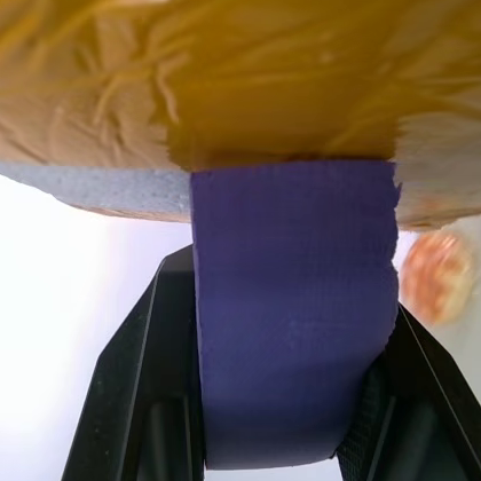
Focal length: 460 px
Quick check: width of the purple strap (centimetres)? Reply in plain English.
Probably around 3 centimetres.
